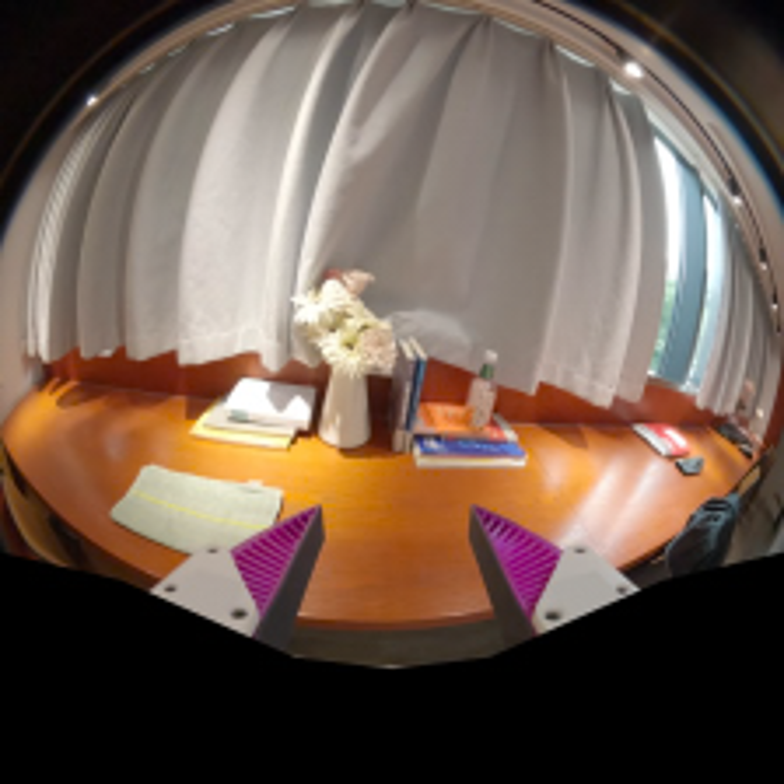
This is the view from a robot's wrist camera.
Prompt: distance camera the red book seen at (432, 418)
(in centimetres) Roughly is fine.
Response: 81 centimetres.

